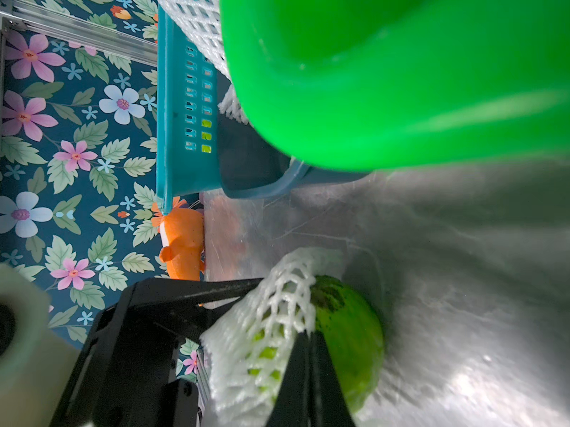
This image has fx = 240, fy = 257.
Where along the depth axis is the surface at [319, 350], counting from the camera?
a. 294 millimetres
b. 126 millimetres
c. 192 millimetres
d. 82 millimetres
d
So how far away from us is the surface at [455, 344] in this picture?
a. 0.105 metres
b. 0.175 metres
a
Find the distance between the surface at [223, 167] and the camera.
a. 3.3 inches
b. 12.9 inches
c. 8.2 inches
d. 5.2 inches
c
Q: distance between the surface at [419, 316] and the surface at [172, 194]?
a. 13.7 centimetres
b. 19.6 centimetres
b
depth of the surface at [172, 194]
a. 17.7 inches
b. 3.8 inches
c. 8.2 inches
c
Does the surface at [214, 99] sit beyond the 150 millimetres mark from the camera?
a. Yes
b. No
a
